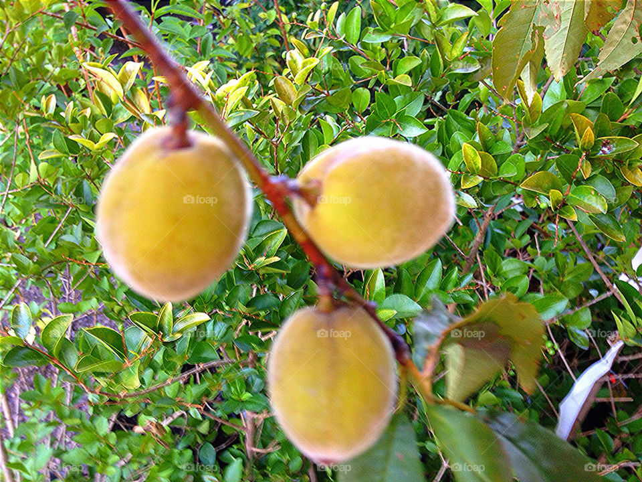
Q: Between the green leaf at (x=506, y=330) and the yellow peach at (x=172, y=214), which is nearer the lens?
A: Looks like the yellow peach.
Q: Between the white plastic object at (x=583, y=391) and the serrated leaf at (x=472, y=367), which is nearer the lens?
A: Looks like the serrated leaf.
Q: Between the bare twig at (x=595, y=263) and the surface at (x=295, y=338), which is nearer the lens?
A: Looks like the surface at (x=295, y=338).
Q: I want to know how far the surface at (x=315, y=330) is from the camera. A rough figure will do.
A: Looks like 21 centimetres.
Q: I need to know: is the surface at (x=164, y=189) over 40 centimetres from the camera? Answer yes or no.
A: No.
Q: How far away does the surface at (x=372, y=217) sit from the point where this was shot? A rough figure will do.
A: 20 centimetres, roughly.
